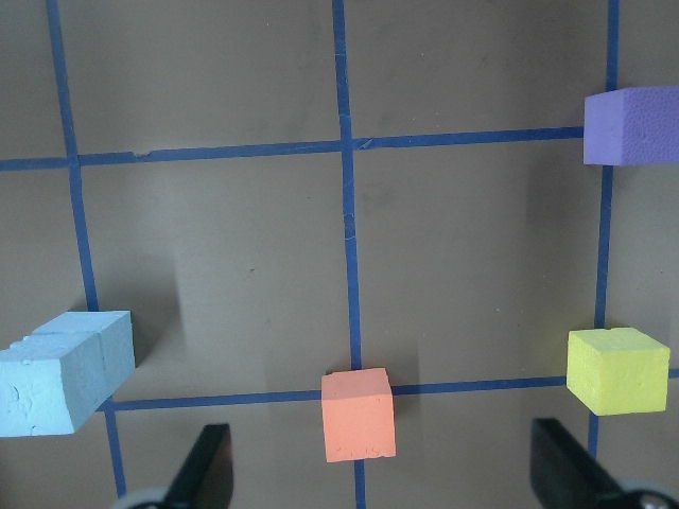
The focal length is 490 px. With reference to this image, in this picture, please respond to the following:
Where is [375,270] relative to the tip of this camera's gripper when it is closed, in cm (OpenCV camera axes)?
(1.9, -4.2, 30.2)

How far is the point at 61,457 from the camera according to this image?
0.494 metres

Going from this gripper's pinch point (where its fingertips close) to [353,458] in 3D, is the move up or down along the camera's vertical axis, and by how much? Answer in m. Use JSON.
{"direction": "down", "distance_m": 0.121}

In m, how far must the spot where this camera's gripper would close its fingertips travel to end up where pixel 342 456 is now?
0.296

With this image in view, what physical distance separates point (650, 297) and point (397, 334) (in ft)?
0.805

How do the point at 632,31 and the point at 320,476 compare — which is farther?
the point at 320,476

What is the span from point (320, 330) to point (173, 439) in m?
0.187

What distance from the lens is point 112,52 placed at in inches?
16.64

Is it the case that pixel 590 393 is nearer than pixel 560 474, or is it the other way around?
pixel 560 474

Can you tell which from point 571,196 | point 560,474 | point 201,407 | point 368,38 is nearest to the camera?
point 560,474

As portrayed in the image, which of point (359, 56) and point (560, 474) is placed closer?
point (560, 474)

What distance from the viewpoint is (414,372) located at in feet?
1.581

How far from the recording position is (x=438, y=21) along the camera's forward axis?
421 millimetres

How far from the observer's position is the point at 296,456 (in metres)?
0.497

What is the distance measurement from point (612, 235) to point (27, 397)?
507mm

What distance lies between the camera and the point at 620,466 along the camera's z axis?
505mm

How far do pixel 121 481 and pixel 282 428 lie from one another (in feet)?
0.576

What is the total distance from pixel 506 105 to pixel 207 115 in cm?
26.4

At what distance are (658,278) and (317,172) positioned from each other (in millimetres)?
338

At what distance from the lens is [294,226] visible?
1.487 feet

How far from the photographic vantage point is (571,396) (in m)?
0.489

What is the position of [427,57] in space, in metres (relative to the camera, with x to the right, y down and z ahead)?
(0.074, -0.170, 0.427)

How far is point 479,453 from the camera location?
499 millimetres

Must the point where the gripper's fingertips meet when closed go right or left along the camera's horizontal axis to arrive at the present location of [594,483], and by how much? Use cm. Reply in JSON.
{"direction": "right", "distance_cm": 4.5}

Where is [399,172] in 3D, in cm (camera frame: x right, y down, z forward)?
(5.2, -7.4, 44.5)

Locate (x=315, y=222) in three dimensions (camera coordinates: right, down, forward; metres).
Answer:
(-0.024, -0.030, 0.453)

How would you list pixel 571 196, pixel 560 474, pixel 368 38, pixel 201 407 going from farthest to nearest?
pixel 201 407
pixel 571 196
pixel 368 38
pixel 560 474
